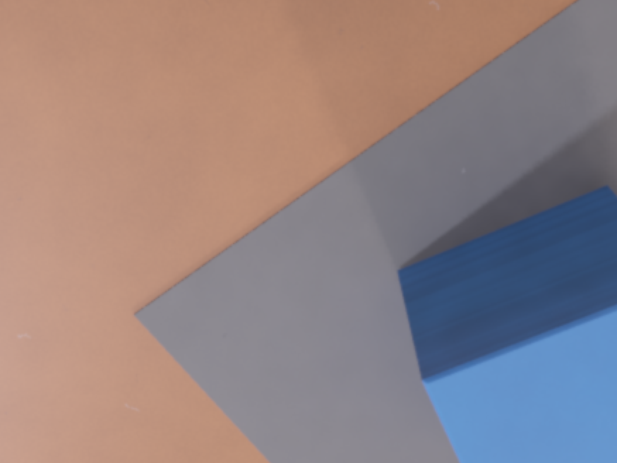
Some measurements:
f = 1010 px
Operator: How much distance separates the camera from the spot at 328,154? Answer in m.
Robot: ~0.256 metres.
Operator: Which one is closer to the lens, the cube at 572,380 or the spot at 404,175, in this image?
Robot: The cube at 572,380.
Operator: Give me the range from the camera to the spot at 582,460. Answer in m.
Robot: ~0.222 metres.
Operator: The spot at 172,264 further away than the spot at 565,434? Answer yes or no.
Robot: Yes.
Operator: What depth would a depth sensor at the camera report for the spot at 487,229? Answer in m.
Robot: ~0.263 metres.
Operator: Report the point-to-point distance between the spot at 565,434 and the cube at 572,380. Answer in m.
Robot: ~0.014 metres.
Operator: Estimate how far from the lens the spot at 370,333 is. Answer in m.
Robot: ~0.275 metres.
